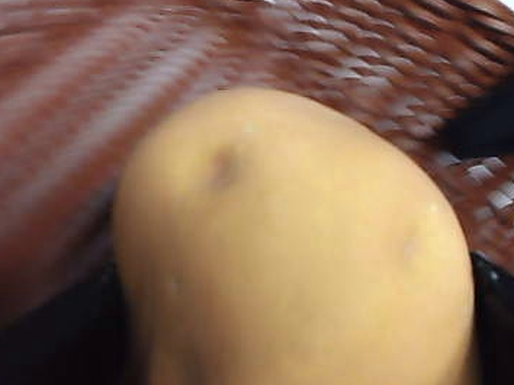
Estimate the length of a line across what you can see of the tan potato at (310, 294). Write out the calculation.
Real span ≈ 5.5 cm
Edge pixels: (131, 316), (472, 275)
Span in pixels = sqrt((472 - 131)^2 + (316 - 275)^2) = 343 px
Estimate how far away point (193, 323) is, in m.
0.094
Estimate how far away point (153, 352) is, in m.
0.100
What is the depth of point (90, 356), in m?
0.107
